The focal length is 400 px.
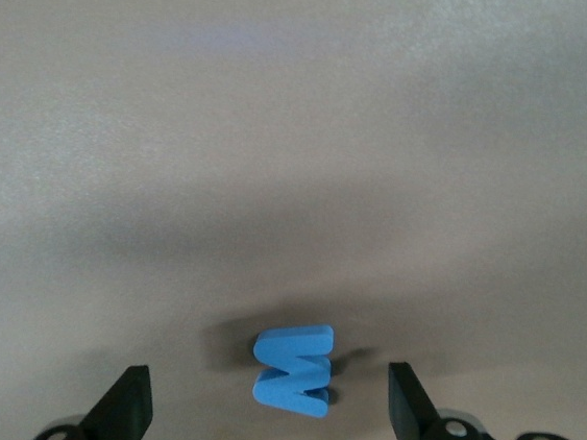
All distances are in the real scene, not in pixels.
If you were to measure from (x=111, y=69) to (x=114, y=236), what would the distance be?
0.064m

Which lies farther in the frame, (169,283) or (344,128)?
(169,283)

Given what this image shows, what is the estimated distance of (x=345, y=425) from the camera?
17.5cm

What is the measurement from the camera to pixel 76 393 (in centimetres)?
18.4

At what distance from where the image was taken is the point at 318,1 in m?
0.138

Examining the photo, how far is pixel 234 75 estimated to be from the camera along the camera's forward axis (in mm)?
146

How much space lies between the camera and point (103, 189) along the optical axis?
160mm

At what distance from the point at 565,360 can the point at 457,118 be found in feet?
0.349

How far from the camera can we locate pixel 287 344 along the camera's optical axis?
0.161 meters

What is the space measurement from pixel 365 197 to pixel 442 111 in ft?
0.133

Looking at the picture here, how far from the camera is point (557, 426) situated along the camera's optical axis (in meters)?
0.165

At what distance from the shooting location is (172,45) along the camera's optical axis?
0.145m

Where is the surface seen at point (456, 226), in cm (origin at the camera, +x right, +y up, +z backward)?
(6.1, -0.3, -15.0)

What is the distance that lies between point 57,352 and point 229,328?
3.19 inches

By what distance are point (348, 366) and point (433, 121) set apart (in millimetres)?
103

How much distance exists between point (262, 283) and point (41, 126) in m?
0.106

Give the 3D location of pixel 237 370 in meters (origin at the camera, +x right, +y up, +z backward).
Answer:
(-0.024, -0.065, -0.174)

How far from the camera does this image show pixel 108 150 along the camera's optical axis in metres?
0.156

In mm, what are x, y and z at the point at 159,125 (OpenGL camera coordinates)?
(-51, 36, -152)
